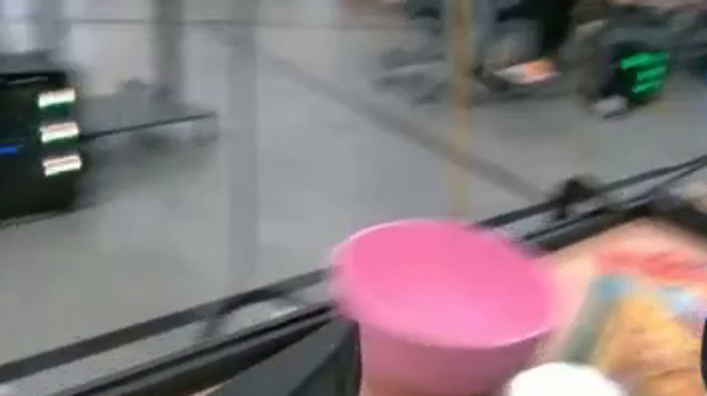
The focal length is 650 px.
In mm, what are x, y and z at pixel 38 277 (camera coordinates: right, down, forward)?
(-919, 241, 2093)

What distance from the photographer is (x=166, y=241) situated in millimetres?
2366

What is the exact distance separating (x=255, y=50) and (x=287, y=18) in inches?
42.94

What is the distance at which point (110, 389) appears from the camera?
0.38 metres

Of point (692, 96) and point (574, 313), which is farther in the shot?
point (692, 96)

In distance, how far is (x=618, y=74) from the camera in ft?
15.92

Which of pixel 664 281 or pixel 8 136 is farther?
pixel 8 136

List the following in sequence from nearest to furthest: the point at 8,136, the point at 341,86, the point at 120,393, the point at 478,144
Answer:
the point at 120,393 → the point at 8,136 → the point at 478,144 → the point at 341,86

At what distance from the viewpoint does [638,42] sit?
4785 millimetres

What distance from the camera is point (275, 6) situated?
6.19 metres

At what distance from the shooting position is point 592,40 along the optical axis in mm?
4810

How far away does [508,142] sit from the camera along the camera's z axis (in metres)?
3.86

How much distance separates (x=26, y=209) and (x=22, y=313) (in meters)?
0.61

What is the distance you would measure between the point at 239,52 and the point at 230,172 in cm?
216.4

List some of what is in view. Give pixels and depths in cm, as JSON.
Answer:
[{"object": "pink bowl", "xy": [445, 303], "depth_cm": 47.2}]

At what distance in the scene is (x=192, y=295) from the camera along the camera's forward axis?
2.08 meters

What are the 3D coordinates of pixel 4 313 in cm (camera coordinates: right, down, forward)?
(-93.2, 31.8, 192.4)
